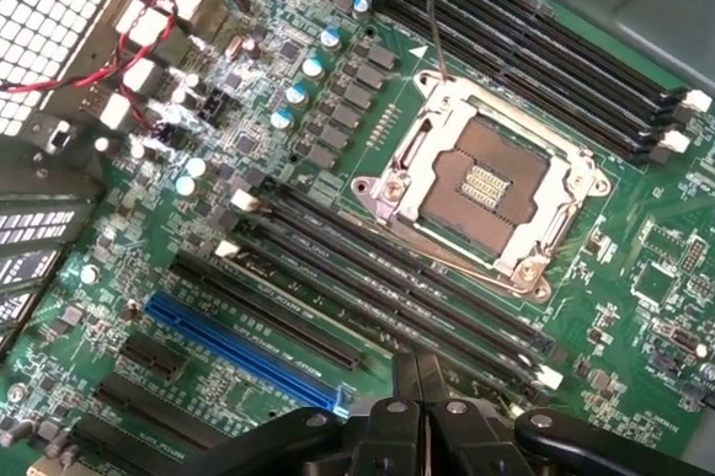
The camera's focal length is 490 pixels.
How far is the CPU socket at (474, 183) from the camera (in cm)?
22.0
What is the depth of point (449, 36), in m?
0.22
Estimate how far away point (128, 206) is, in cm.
21.5
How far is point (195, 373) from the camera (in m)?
0.21
